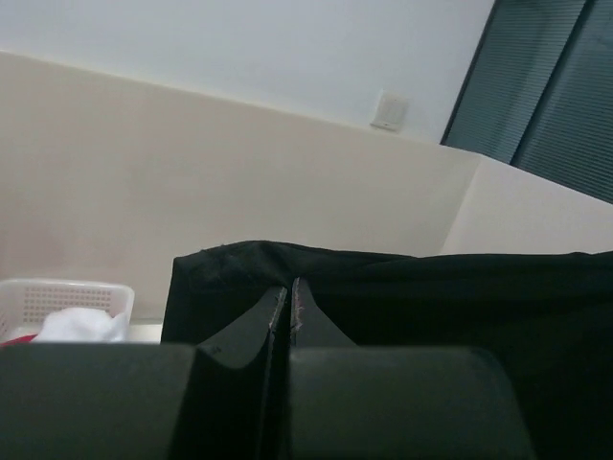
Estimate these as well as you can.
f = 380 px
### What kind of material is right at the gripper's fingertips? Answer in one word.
Cloth

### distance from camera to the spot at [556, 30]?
128.4 centimeters

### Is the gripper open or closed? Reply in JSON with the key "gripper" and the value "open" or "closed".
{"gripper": "closed"}

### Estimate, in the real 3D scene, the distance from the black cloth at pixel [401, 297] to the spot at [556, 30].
157.2 centimeters

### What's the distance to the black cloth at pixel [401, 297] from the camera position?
16.0 centimeters

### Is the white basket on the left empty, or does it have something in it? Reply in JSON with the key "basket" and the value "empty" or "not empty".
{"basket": "not empty"}

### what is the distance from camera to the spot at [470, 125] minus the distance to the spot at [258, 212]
71.3 centimeters

